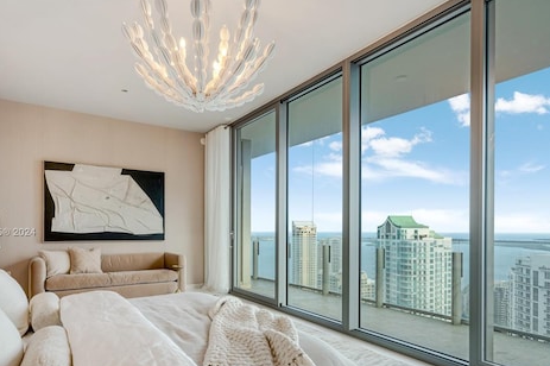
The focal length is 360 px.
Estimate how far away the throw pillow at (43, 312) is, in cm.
211.1
